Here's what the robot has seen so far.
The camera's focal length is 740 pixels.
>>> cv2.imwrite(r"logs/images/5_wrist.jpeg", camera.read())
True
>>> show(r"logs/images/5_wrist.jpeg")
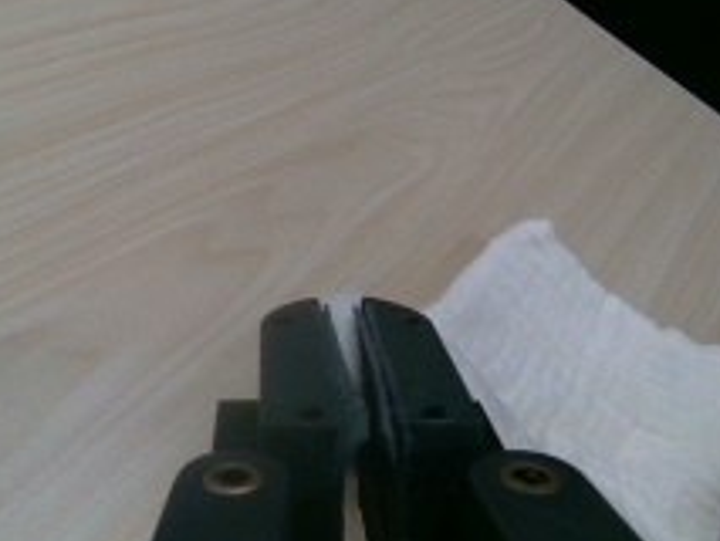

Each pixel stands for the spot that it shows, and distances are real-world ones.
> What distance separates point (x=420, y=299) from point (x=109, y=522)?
approx. 15.5cm
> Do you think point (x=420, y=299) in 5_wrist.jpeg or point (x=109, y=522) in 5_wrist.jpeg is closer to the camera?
point (x=109, y=522) in 5_wrist.jpeg
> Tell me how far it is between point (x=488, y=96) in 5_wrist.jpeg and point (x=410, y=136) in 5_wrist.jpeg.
approx. 8.9cm
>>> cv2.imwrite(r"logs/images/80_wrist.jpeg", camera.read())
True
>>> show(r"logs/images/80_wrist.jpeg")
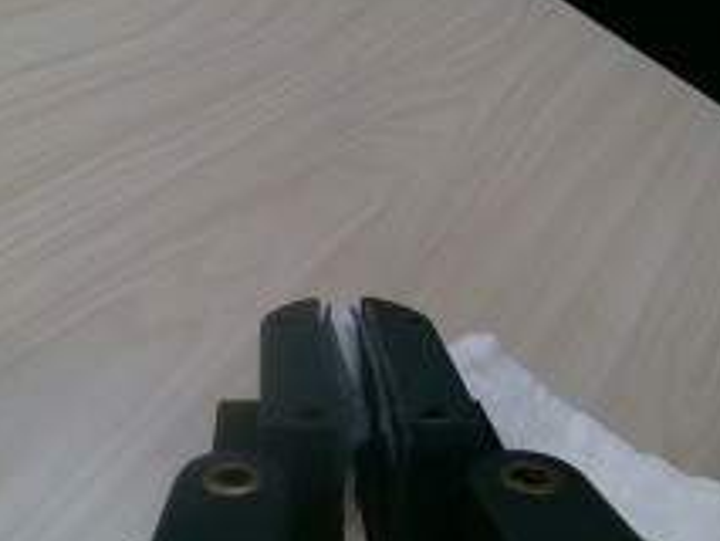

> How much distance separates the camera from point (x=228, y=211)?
approx. 29.1cm
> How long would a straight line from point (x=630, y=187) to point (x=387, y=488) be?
approx. 38.0cm
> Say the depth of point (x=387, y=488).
approx. 8.2cm
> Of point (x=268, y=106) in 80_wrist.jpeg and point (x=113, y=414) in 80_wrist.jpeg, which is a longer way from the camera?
point (x=268, y=106) in 80_wrist.jpeg
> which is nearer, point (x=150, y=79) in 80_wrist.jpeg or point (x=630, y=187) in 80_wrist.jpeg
point (x=150, y=79) in 80_wrist.jpeg
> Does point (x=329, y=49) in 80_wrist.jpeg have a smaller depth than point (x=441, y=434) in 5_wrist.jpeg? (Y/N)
N
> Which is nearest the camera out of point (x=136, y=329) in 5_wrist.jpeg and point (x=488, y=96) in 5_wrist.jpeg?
point (x=136, y=329) in 5_wrist.jpeg
